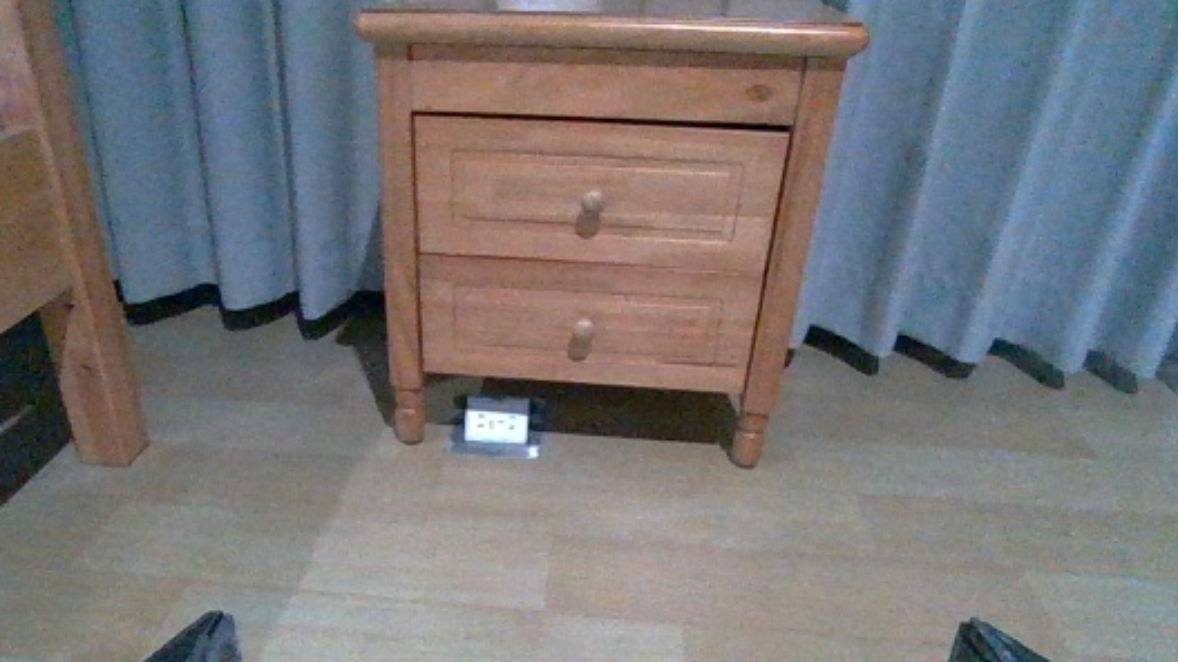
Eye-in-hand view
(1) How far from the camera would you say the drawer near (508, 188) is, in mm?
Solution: The camera is 930 mm from the drawer near (508, 188).
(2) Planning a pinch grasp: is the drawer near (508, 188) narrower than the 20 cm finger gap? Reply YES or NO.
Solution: YES.
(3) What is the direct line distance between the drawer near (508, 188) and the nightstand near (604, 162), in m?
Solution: I get 0.103 m.
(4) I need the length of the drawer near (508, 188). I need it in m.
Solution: Looks like 0.368 m.
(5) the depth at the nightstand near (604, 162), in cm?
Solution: That's 90.3 cm.
